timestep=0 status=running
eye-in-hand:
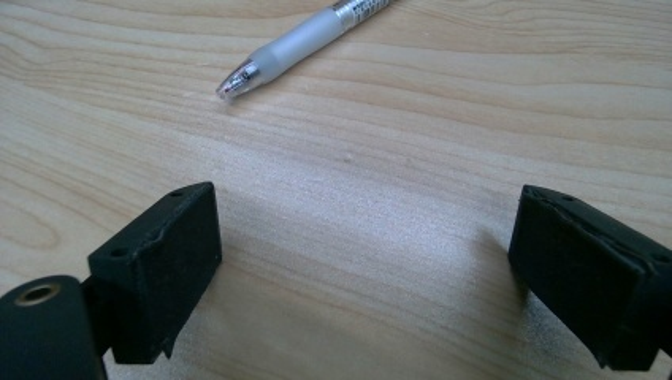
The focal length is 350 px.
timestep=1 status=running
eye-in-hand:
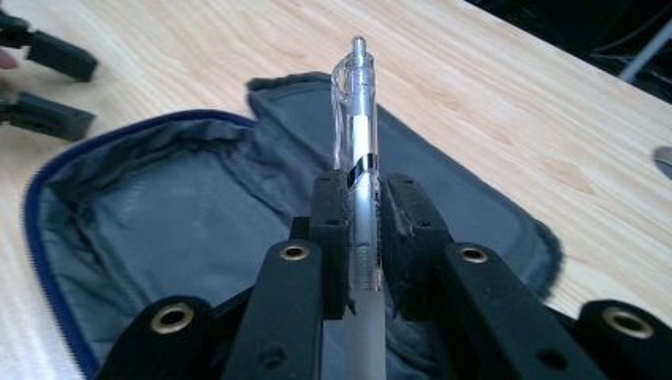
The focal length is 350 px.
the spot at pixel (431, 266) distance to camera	76 millimeters.
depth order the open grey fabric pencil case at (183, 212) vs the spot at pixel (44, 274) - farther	The open grey fabric pencil case at (183, 212).
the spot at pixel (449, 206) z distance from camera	206 millimeters.
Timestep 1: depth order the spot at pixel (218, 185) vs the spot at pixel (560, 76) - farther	The spot at pixel (560, 76).
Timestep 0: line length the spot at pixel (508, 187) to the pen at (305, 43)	88 millimeters.
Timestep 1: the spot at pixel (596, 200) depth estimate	251 millimeters.
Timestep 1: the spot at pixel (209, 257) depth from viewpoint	193 millimeters.
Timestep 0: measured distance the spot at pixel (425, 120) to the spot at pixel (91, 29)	142 millimeters.
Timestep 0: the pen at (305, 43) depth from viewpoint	128 millimeters.
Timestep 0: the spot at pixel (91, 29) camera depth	143 millimeters.
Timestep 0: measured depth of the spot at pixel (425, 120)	122 millimeters.
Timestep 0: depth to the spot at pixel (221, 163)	114 millimeters.
